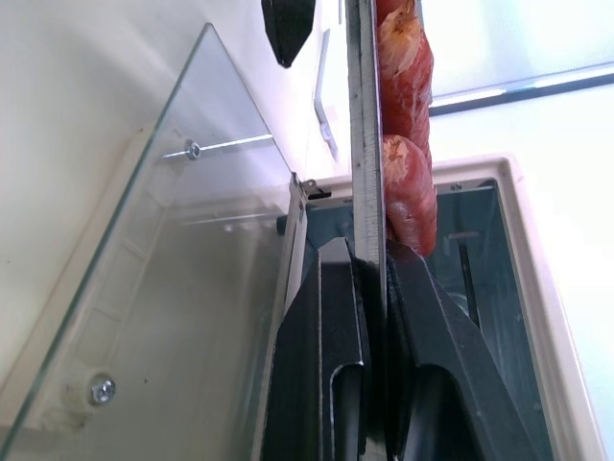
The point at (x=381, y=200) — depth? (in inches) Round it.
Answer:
I'd estimate 3 inches.
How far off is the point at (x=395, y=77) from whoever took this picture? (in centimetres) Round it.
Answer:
Estimated at 10 centimetres.
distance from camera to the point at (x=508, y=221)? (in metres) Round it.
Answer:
0.24 metres or so.
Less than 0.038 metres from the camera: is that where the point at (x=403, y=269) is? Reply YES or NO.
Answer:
NO
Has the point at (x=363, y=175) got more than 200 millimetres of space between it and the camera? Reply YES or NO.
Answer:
NO
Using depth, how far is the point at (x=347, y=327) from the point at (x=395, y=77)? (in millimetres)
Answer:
roughly 68 millimetres
